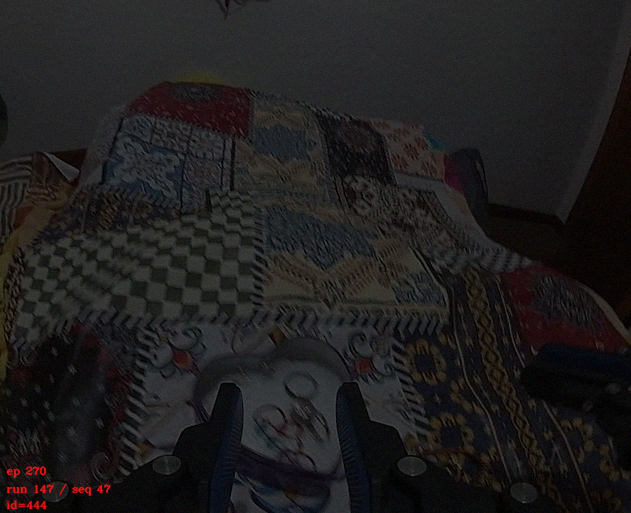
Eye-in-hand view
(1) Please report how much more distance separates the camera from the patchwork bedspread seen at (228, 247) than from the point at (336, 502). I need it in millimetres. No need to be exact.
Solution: Depth-wise, the patchwork bedspread seen at (228, 247) exceeds the point at (336, 502) by 136mm.
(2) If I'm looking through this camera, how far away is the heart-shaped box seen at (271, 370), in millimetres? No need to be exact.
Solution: The z-distance from the camera to the heart-shaped box seen at (271, 370) is 229mm.
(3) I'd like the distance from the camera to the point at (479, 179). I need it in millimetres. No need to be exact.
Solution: The point at (479, 179) sits 1508mm from the camera.
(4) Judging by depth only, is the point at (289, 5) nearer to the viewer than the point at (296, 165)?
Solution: nope
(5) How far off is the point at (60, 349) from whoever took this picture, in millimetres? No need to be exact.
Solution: Relative to the camera, the point at (60, 349) sits at a depth of 231mm.
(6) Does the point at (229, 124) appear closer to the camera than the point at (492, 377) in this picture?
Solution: nope
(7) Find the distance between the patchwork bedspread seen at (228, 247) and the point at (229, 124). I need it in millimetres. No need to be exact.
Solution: The estimated distance from the point at (229, 124) to the patchwork bedspread seen at (228, 247) is 434mm.
